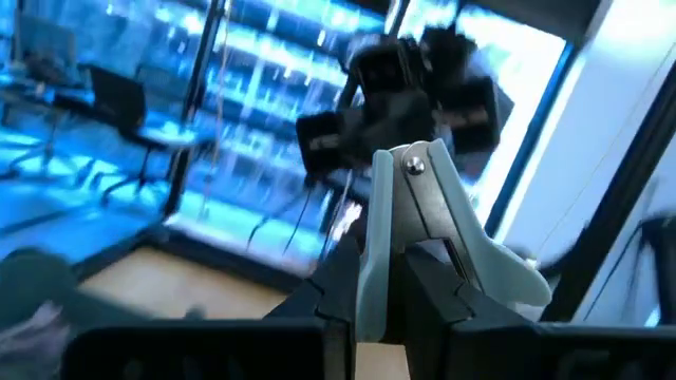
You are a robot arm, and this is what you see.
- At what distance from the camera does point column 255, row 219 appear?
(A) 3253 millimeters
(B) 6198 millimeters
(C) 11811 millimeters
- A
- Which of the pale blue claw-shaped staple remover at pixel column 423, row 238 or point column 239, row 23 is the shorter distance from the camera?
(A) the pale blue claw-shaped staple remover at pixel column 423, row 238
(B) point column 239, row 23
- A
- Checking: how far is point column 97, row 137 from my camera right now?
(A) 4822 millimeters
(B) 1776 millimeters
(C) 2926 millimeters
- C
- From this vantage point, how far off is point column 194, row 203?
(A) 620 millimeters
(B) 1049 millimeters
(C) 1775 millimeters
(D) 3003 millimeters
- D
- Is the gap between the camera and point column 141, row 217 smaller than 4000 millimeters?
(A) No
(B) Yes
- B
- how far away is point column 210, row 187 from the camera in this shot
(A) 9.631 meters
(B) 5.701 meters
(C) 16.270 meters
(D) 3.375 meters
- D
